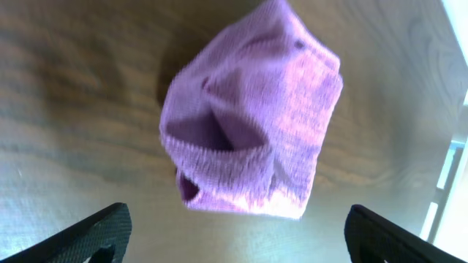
The purple cloth at <254, 92> lies roughly 8.0 cm from the fingertips.
